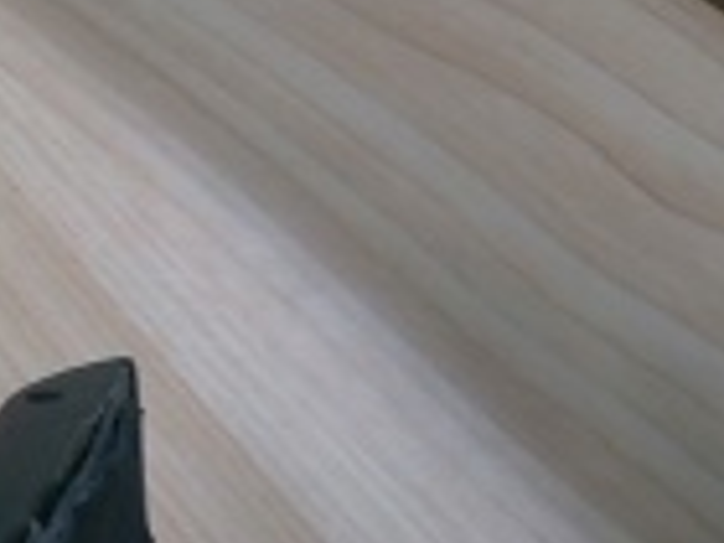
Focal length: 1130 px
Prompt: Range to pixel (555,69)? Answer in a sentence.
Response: Looking through the camera, pixel (555,69) is about 7.0 in away.

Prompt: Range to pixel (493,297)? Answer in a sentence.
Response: Looking through the camera, pixel (493,297) is about 6.1 in away.

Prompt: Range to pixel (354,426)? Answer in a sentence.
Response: Looking through the camera, pixel (354,426) is about 5.7 in away.

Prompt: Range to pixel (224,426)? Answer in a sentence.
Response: Looking through the camera, pixel (224,426) is about 5.7 in away.

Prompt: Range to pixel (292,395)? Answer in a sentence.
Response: Looking through the camera, pixel (292,395) is about 5.8 in away.

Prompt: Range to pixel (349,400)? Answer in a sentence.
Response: Looking through the camera, pixel (349,400) is about 5.8 in away.

